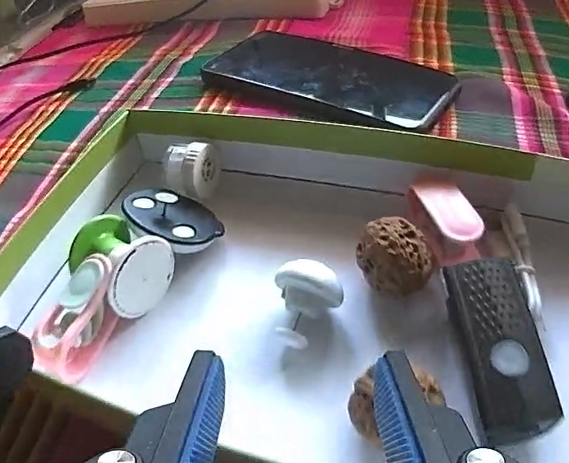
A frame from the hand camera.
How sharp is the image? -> Somewhat soft and slightly blurry
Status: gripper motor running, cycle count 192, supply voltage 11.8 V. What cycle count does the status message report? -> The reported cycle count is 192.
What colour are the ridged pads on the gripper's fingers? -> The ridged pads on the gripper's fingers are blue.
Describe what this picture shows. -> A gripper is held over a shallow box of small objects, including two rough brown balls and some plastic items, on a patterned cloth with a phone lying behind the box.
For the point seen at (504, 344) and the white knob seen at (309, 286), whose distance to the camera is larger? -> white knob
